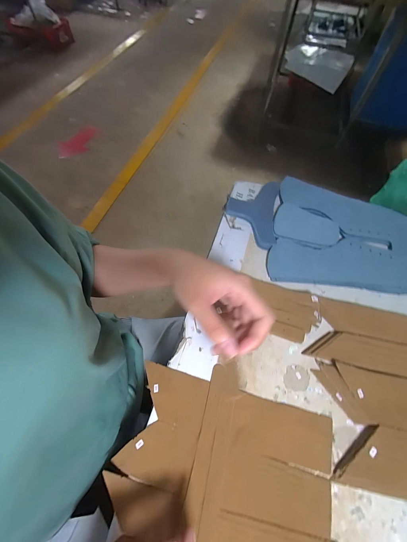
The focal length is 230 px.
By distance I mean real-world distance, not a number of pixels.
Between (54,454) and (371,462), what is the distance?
30.7cm

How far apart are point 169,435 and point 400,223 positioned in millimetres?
489

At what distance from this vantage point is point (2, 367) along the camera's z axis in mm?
141

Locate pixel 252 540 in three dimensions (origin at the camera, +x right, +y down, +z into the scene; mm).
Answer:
(48, 261, 218)

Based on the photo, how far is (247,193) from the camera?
17.43 inches

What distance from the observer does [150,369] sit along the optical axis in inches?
11.40

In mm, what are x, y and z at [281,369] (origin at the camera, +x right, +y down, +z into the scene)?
(103, 130, 295)

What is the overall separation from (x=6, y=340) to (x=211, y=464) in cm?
23.3

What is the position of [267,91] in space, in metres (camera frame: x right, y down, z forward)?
(0.612, -1.725, 2.164)

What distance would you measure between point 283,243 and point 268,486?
31.6 centimetres

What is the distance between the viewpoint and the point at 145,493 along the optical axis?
23.2cm

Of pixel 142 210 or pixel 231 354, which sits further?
pixel 142 210

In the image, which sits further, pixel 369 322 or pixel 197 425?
pixel 369 322

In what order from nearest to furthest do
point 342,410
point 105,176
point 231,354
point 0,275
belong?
point 0,275 → point 231,354 → point 342,410 → point 105,176

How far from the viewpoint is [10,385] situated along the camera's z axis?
0.143 meters

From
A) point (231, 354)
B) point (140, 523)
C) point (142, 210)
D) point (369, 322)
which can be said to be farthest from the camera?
point (142, 210)

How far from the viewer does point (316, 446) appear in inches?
10.08

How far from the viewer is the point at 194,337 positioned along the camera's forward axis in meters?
0.307

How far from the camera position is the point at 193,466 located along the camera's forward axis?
0.794ft

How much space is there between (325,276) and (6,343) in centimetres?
37.9

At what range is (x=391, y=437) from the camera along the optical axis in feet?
0.828

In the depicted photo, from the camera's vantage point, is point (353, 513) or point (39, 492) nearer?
point (39, 492)

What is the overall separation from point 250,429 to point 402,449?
0.541 feet
